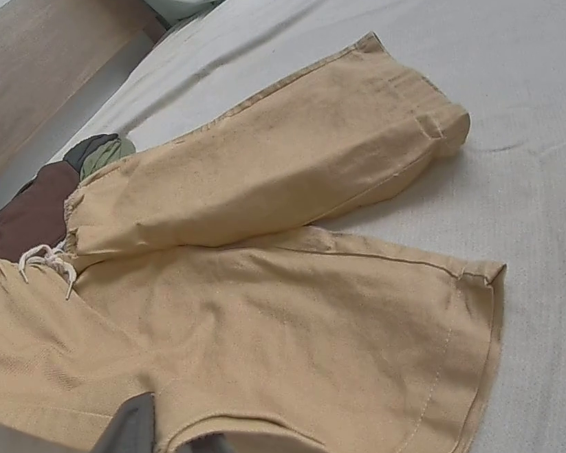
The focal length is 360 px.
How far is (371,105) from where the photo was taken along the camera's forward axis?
298 mm

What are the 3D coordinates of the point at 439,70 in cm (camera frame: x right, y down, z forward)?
(14.3, -13.1, 30.2)

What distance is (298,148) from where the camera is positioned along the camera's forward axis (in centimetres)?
30.8

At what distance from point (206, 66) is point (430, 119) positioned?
19.88 inches

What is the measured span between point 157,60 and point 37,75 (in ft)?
1.305

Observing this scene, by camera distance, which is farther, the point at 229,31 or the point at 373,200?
the point at 229,31

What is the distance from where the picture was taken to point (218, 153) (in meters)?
0.368

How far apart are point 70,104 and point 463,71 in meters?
1.140

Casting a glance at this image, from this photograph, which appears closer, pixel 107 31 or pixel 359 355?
pixel 359 355

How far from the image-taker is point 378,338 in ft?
0.583

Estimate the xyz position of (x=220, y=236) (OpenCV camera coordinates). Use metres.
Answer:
(-0.048, 0.008, 0.277)

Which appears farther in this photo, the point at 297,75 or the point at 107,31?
the point at 107,31

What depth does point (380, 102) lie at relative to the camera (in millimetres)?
296

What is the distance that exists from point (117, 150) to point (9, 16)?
83.1 cm

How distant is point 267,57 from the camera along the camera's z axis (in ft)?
1.708

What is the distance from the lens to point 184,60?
2.608 ft

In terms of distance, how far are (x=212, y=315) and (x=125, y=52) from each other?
1283mm

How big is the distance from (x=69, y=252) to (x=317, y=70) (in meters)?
0.347

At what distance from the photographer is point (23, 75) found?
843 mm

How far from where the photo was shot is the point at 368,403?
160 millimetres

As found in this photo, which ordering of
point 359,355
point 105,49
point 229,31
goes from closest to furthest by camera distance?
point 359,355
point 229,31
point 105,49

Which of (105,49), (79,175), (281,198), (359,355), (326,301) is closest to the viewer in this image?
(359,355)

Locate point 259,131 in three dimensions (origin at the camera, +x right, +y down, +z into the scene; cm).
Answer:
(-2.1, -9.6, 35.9)
